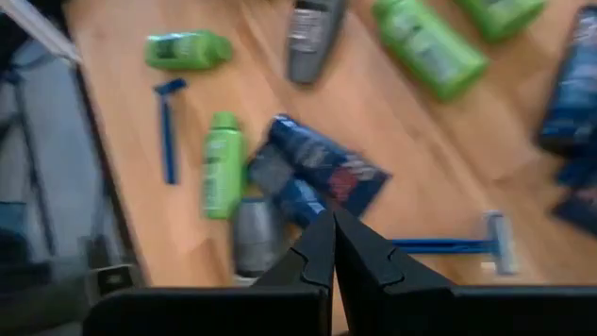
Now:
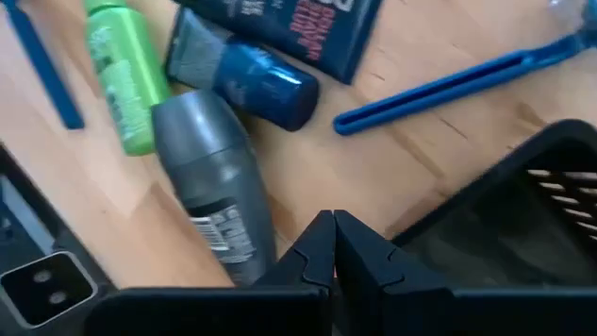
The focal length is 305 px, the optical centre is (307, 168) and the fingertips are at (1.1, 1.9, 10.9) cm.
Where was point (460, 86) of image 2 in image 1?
[419, 248]
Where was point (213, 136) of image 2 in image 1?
[266, 232]
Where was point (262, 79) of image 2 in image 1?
[304, 208]
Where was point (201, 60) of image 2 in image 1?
[271, 178]
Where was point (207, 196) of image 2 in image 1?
[253, 266]
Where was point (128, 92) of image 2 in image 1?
[220, 183]
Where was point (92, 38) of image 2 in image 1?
[210, 143]
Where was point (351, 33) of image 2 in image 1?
[364, 194]
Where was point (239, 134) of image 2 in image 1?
[280, 234]
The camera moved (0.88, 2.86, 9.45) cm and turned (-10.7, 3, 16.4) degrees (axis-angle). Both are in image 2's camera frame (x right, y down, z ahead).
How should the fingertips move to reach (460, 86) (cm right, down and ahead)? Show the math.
Same point in image 1: (419, 248)
Lens distortion: small
Without the rotation = (419, 248) rotated by (10.7, -3, -16.4) degrees = (409, 158)
Shift in y = 158 − 86 = 72 px
Pixels from centre = 158 − 168 = -10 px
Depth = (focal length × move down − pixels from centre × move ahead) / shift = (305 × 2.86 − (-10) × 9.45) / 72 = (872.3 − (-94.5)) / 72 = 966.8 / 72 = 13.4 cm
Right of the camera = (x − centre x) × depth / focal length = (460 − 307) × 13.4 / 305 = 6.7 cm
Down from the camera = (y − centre y) × depth / focal length = (86 − 168) × 13.4 / 305 = -3.6 cm
From the fingertips = (right, down, depth) − fingertips = (6.7, -3.6, 13.4) − (1.1, 1.9, 10.9) = (5.6, -5.5, 2.5) cm
If I closed now, would that point be between the fingertips? no
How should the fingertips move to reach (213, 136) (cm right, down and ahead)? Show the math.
Same point in image 1: (266, 232)
Lens distortion: small
Without the rotation = (266, 232) rotated by (10.7, -3, -16.4) degrees = (262, 186)
Shift in y = 186 − 136 = 50 px
Pixels from centre = 186 − 168 = 18 px
Depth = (focal length × move down − pixels from centre × move ahead) / shift = (305 × 2.86 − 18 × 9.45) / 50 = (872.3 − 170.1) / 50 = 702.2 / 50 = 14.0 cm
Right of the camera = (x − centre x) × depth / focal length = (213 − 307) × 14.0 / 305 = -4.3 cm
Down from the camera = (y − centre y) × depth / focal length = (136 − 168) × 14.0 / 305 = -1.5 cm
From the fingertips = (right, down, depth) − fingertips = (-4.3, -1.5, 14.0) − (1.1, 1.9, 10.9) = (-5.4, -3.4, 3.1) cm
If I closed now, would that point be between the fingertips? no
